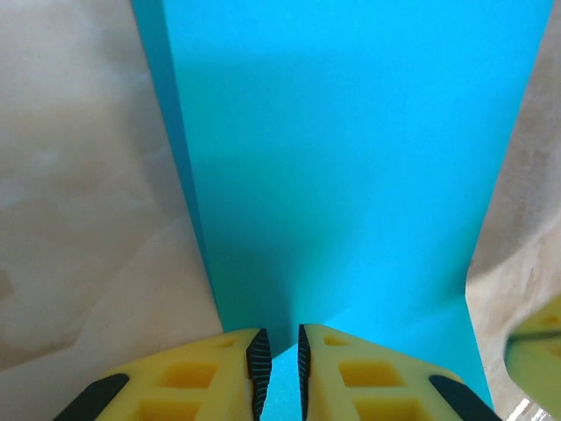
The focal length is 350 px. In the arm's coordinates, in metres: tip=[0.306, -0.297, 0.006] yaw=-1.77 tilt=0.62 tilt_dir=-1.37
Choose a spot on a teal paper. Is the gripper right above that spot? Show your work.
Teal paper: at (339, 129)
Where the gripper would land: (277, 338)
Gap right in the image ~ 0.017 m
Gap up in the image ~ 0.056 m
Image right, in the arm's axes = (cos(yaw), sin(yaw)) = (cos(-1.77), sin(-1.77)) = (-0.198, -0.980)
Image up, in the arm's axes = (-sin(yaw), cos(yaw)) = (0.980, -0.198)
Move = gap right * image right + gap up * image up = 0.017 * (-0.198, -0.980) + 0.056 * (0.980, -0.198) = (0.052, -0.028) m
Goal = tip + move = (0.306, -0.297) + (0.052, -0.028) = (0.358, -0.325) m
Length of the move = sqrt(0.052**2 + (-0.028)**2) = 0.059 m
Lined up (within 0.02 m)? 0.059 >= 0.02, so no
